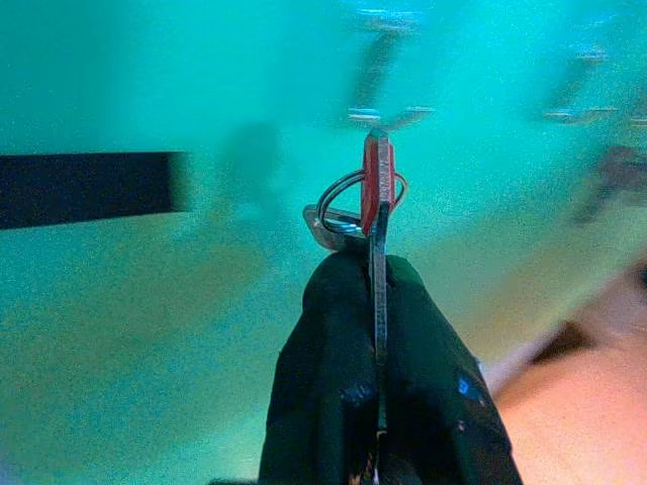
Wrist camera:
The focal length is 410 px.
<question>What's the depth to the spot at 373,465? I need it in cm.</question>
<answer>around 6.5 cm</answer>
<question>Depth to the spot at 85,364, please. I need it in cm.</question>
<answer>around 11.5 cm</answer>
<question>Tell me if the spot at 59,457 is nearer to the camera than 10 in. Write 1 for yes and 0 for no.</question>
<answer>1</answer>
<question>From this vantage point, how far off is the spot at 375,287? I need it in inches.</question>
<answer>around 2.9 in</answer>
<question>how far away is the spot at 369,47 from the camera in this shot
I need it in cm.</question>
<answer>around 9.5 cm</answer>
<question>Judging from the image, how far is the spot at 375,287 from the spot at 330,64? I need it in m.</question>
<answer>around 0.053 m</answer>
